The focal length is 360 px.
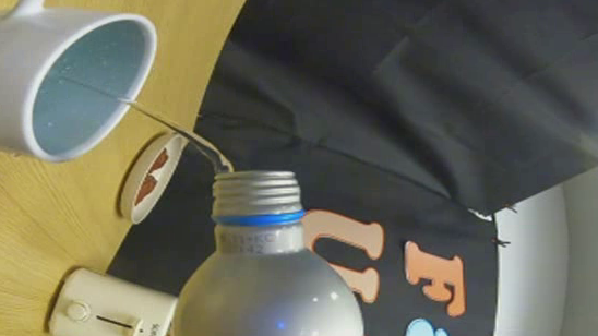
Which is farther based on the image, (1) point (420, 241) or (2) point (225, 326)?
(1) point (420, 241)

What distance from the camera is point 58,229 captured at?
0.358 m

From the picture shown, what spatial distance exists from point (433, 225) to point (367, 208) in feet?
0.944

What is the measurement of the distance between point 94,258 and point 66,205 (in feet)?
0.815

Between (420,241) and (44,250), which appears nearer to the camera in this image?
(44,250)

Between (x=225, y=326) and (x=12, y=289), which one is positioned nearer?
(x=225, y=326)

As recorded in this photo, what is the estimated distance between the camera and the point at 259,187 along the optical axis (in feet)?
0.337

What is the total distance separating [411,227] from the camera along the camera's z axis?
1.144 metres

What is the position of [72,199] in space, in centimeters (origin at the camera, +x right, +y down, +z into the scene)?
(-27.2, 2.6, 37.3)

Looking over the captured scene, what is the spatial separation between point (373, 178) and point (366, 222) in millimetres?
178

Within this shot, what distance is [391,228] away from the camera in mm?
1106

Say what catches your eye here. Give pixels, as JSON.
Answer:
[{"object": "cup", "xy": [19, 82]}]

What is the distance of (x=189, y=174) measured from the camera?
915 mm

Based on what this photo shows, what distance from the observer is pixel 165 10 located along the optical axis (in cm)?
35.9

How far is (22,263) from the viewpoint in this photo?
28.5 centimetres

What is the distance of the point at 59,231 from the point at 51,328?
0.194m

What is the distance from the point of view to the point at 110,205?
53.3 cm

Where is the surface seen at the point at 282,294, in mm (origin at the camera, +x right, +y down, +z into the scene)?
(-4, 39, 91)
